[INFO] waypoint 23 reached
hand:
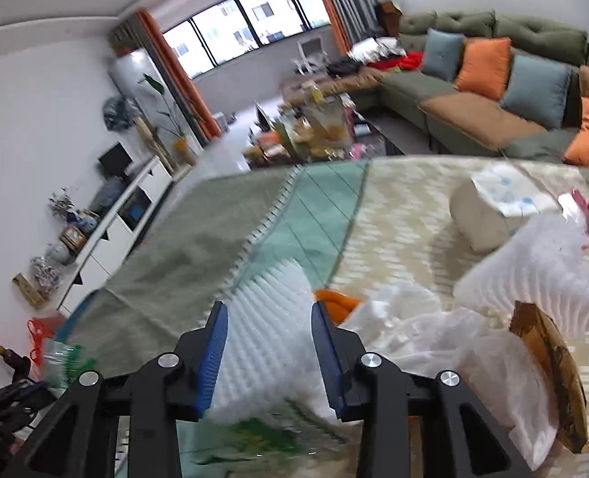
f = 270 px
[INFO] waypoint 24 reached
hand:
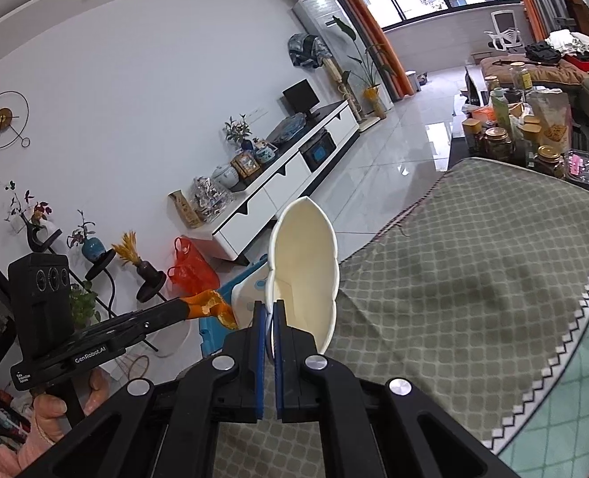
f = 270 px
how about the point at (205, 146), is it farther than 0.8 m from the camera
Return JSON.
{"answer": true}
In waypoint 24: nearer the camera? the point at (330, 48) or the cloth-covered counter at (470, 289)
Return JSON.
{"answer": "cloth-covered counter at (470, 289)"}
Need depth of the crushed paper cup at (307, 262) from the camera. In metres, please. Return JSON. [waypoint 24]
{"answer_m": 0.16}
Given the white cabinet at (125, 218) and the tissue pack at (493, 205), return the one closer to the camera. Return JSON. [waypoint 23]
{"answer": "tissue pack"}
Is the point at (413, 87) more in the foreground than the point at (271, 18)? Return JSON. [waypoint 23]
{"answer": true}
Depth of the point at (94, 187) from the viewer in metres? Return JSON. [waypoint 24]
{"answer_m": 1.30}
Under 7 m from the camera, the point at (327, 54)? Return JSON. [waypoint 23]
{"answer": true}
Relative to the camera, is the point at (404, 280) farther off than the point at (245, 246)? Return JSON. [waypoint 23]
{"answer": false}
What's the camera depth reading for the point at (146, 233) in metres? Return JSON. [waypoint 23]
{"answer_m": 2.14}
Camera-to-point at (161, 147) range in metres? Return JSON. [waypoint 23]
{"answer_m": 2.82}
